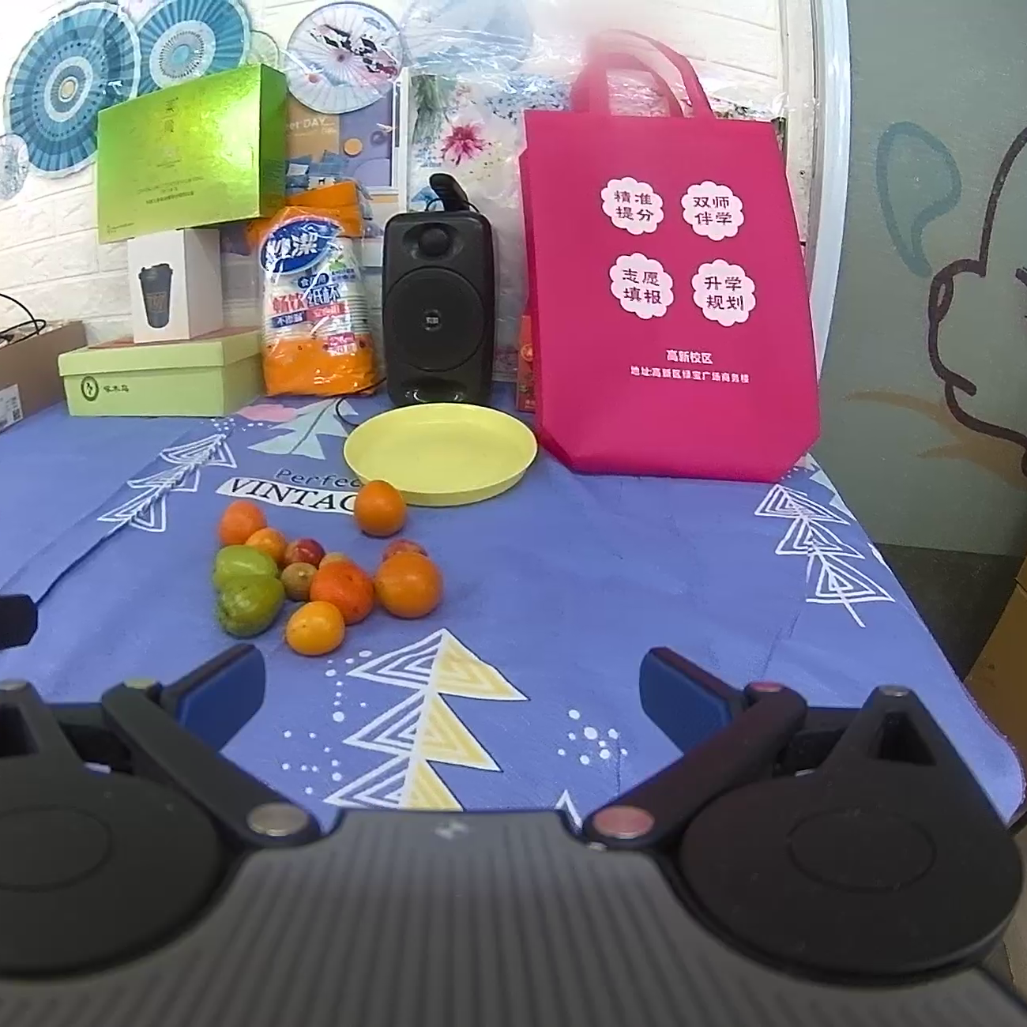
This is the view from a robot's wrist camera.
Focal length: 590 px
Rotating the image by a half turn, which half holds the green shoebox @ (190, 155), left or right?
right
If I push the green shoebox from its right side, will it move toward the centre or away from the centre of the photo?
away from the centre
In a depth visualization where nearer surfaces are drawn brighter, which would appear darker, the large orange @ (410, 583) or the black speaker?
the black speaker
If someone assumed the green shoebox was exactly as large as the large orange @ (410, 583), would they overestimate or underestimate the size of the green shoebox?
underestimate
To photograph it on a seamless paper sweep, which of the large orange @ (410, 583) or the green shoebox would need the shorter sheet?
the large orange
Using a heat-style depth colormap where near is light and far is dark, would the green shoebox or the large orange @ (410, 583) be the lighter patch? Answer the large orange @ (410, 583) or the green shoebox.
the large orange
